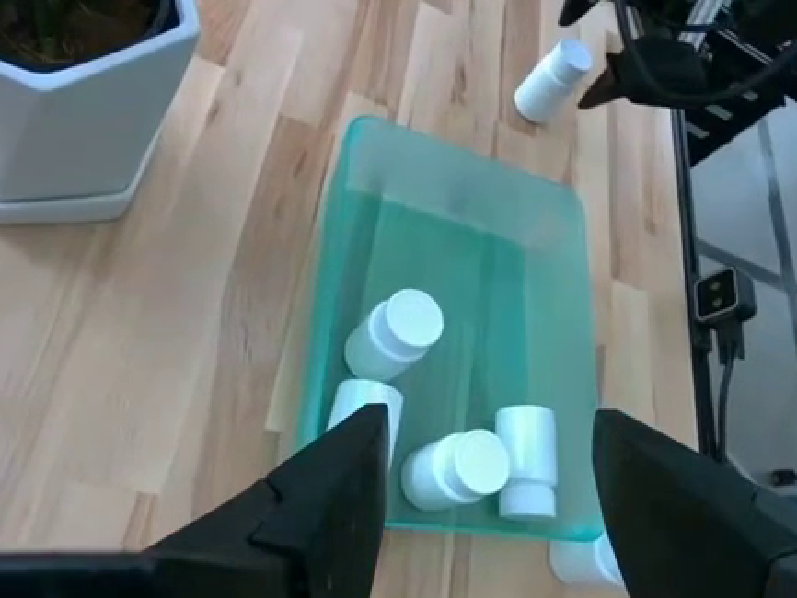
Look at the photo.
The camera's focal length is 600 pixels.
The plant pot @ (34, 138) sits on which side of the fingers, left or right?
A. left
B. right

A

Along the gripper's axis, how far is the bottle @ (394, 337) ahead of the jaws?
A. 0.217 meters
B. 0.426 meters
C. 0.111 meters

A

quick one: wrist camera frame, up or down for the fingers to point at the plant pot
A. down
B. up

B

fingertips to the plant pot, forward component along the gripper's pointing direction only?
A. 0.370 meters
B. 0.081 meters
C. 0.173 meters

C

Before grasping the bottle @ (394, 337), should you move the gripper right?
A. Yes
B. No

B

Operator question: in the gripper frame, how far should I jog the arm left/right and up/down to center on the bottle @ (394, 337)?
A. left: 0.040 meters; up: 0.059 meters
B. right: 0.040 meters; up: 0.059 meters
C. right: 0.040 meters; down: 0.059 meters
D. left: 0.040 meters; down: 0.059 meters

D

